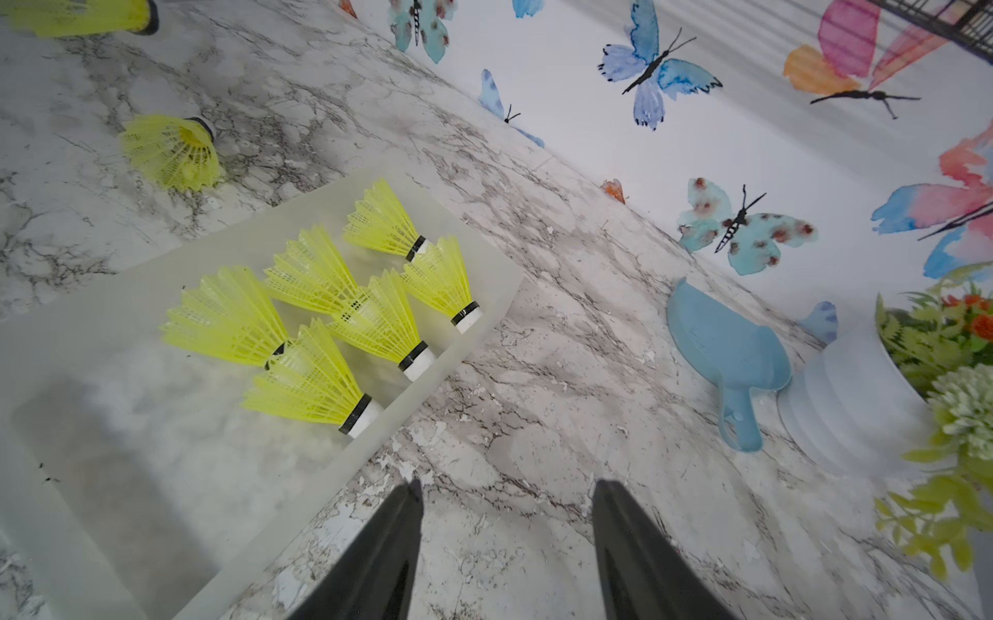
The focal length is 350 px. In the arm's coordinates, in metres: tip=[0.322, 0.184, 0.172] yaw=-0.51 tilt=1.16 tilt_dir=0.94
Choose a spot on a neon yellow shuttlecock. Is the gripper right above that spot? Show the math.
Neon yellow shuttlecock: pixel (225, 324)
Spot straight below the gripper: (429, 562)
Offset right in the image ≈ -0.141 m
Offset up in the image ≈ 0.101 m
Image right, in the arm's axes = (cos(yaw), sin(yaw)) = (cos(-0.51), sin(-0.51)) = (0.873, -0.488)
Image up, in the arm's axes = (-sin(yaw), cos(yaw)) = (0.488, 0.873)
Move = offset right · image right + offset up · image up = -0.141 · (0.873, -0.488) + 0.101 · (0.488, 0.873) = (-0.074, 0.157) m
Goal = tip + move = (0.322, 0.184) + (-0.074, 0.157) = (0.248, 0.341) m
Length of the move = √((-0.074)² + 0.157²) = 0.174 m
Lined up (within 0.02 m)? 0.174 ≥ 0.02, so no
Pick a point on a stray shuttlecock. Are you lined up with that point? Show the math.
Stray shuttlecock: pixel (380, 227)
Spot straight below the gripper: (429, 562)
Offset right in the image ≈ -0.076 m
Offset up in the image ≈ 0.211 m
Image right, in the arm's axes = (cos(yaw), sin(yaw)) = (cos(-0.51), sin(-0.51)) = (0.873, -0.488)
Image up, in the arm's axes = (-sin(yaw), cos(yaw)) = (0.488, 0.873)
Move = offset right · image right + offset up · image up = -0.076 · (0.873, -0.488) + 0.211 · (0.488, 0.873) = (0.037, 0.221) m
Goal = tip + move = (0.322, 0.184) + (0.037, 0.221) = (0.359, 0.405) m
Length of the move = √(0.037² + 0.221²) = 0.224 m
Lined up (within 0.02 m)? 0.224 ≥ 0.02, so no
